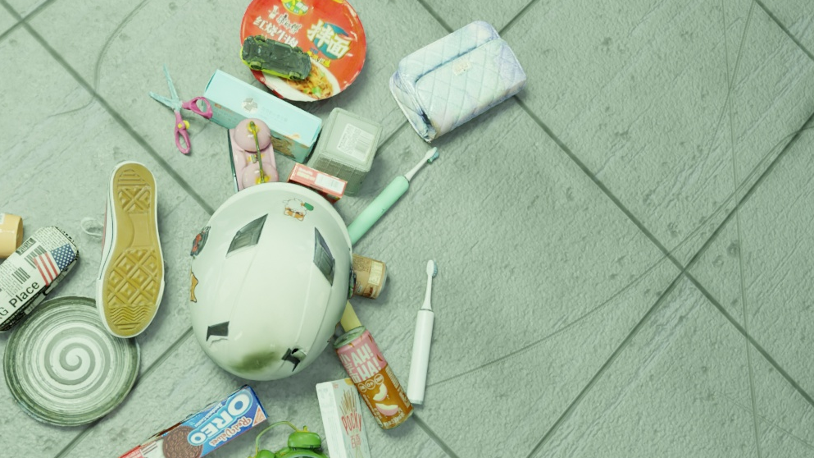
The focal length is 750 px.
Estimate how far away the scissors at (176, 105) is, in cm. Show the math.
Opposite edges: (166, 66), (187, 155)
Physical size across the view ~ 13.3 cm
Apparent size = sqrt((187 - 166)**2 + (155 - 66)**2) = 91 px
Distance = focal length * physical size / apparent size = 750 * 13.3 / 91 = 109.6 cm
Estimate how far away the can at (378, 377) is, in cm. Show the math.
Opposite edges: (346, 332), (400, 424)
Physical size across the view ~ 15.5 cm
Apparent size = sqrt((400 - 346)**2 + (424 - 332)**2) = 107 px
Distance = focal length * physical size / apparent size = 750 * 15.5 / 107 = 108.6 cm
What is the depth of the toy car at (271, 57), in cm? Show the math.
Opposite edges: (241, 48), (311, 68)
Physical size across the view ~ 10.5 cm
Apparent size = sqrt((311 - 241)**2 + (68 - 48)**2) = 73 px
Distance = focal length * physical size / apparent size = 750 * 10.5 / 73 = 107.9 cm
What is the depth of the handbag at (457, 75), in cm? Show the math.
Opposite edges: (399, 108), (509, 47)
Physical size across the view ~ 20.0 cm
Apparent size = sqrt((509 - 399)**2 + (108 - 47)**2) = 126 px
Distance = focal length * physical size / apparent size = 750 * 20.0 / 126 = 119.0 cm
